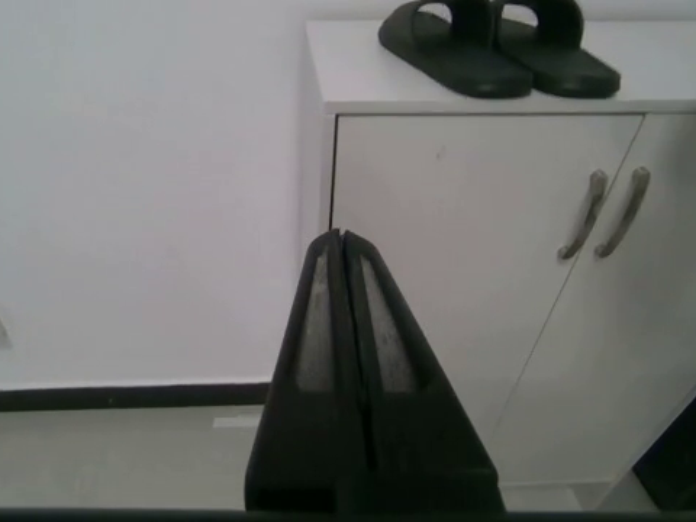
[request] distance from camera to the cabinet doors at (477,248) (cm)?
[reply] ~45.5 centimeters
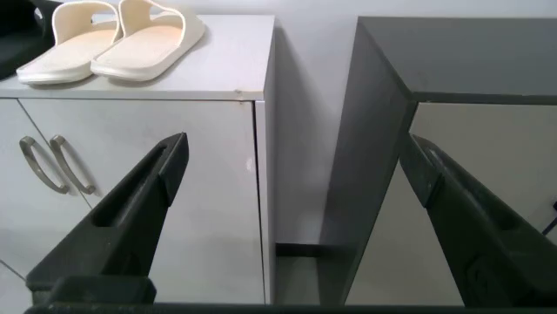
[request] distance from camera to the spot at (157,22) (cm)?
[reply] ~50.3 centimeters
